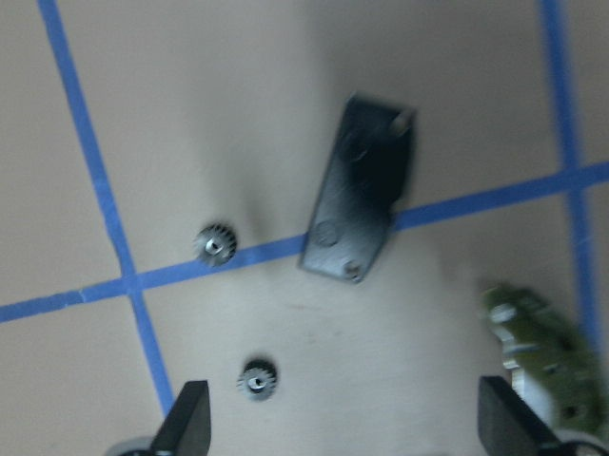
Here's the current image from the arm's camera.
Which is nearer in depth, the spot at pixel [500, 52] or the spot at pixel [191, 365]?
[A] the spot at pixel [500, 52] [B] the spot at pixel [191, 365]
A

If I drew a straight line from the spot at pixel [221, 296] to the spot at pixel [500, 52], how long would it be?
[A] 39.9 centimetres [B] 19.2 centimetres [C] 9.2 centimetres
B

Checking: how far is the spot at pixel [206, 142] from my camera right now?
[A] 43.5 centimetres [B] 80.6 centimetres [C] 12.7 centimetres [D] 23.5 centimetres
D

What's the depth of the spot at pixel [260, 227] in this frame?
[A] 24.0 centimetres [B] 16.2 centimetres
A

